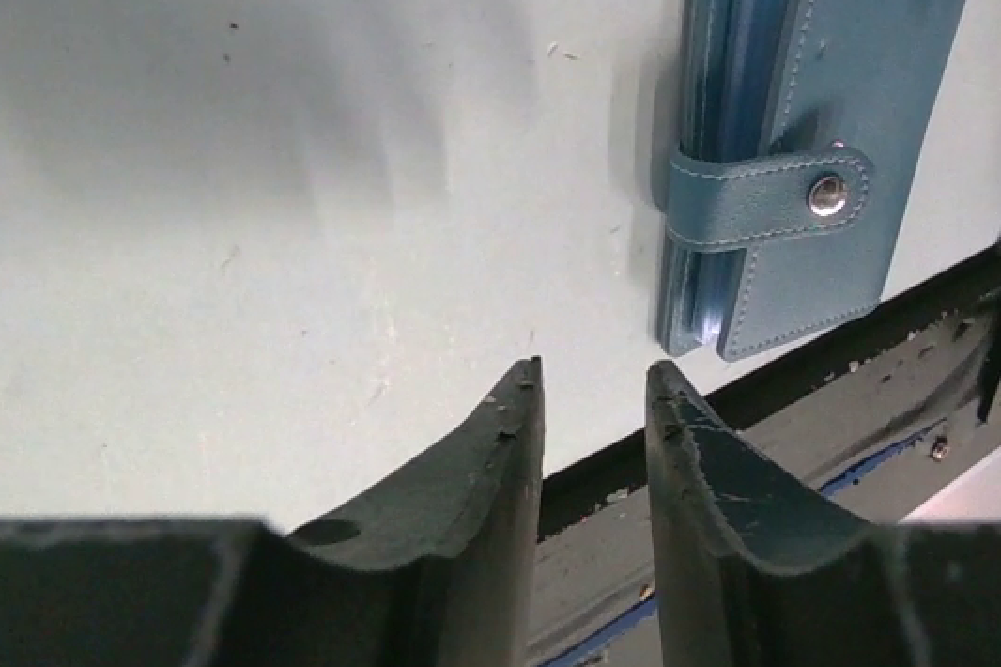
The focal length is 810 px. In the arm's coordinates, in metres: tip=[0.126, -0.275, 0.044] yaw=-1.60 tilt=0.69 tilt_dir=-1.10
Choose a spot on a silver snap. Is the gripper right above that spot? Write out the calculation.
Silver snap: pixel (831, 194)
Spot straight below the gripper: (491, 288)
Error right in the image ≈ 0.077 m
Error up in the image ≈ 0.011 m
Image right, in the arm's axes = (cos(yaw), sin(yaw)) = (cos(-1.60), sin(-1.60)) = (-0.029, -1.000)
Image up, in the arm's axes = (-sin(yaw), cos(yaw)) = (1.000, -0.029)
Move = error right × image right + error up × image up = 0.077 × (-0.029, -1.000) + 0.011 × (1.000, -0.029) = (0.009, -0.077) m
Target = tip + move = (0.126, -0.275) + (0.009, -0.077) = (0.135, -0.352) m
Distance to move = √(0.009² + (-0.077)²) = 0.078 m
Lined up (within 0.02 m)? 0.078 ≥ 0.02, so no
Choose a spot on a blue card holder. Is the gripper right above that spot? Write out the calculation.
Blue card holder: pixel (825, 19)
Spot straight below the gripper: (491, 288)
Error right in the image ≈ 0.073 m
Error up in the image ≈ 0.051 m
Image right, in the arm's axes = (cos(yaw), sin(yaw)) = (cos(-1.60), sin(-1.60)) = (-0.029, -1.000)
Image up, in the arm's axes = (-sin(yaw), cos(yaw)) = (1.000, -0.029)
Move = error right × image right + error up × image up = 0.073 × (-0.029, -1.000) + 0.051 × (1.000, -0.029) = (0.049, -0.074) m
Target = tip + move = (0.126, -0.275) + (0.049, -0.074) = (0.175, -0.349) m
Distance to move = √(0.049² + (-0.074)²) = 0.089 m
Lined up (within 0.02 m)? 0.089 ≥ 0.02, so no
